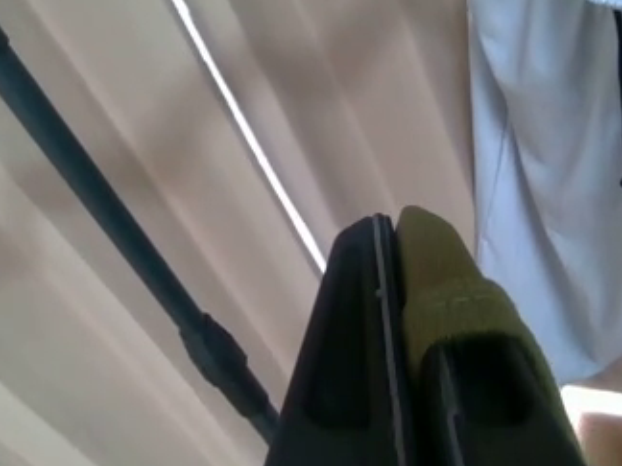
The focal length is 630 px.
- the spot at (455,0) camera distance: 22.8in
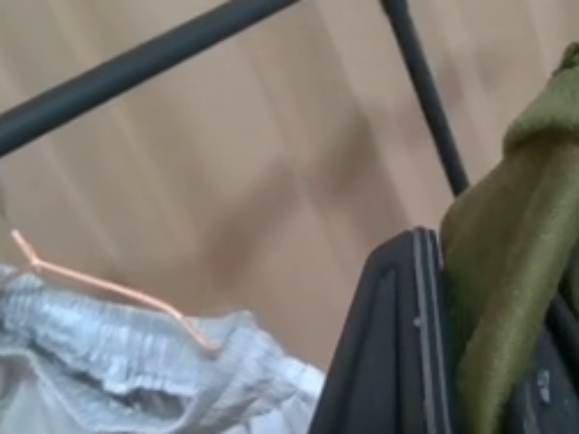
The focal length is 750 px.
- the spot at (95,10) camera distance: 26.5in
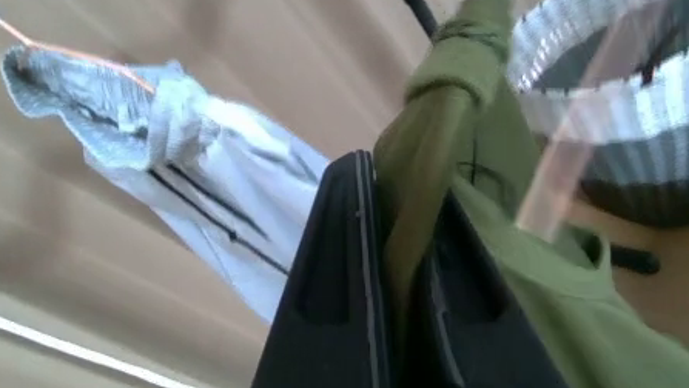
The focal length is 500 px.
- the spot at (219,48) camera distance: 26.8in
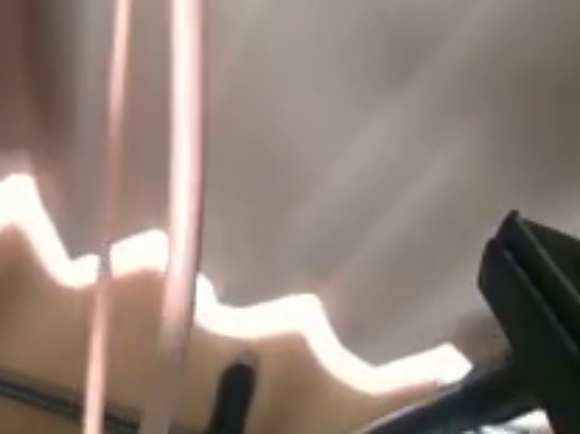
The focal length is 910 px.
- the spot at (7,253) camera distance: 42.7in
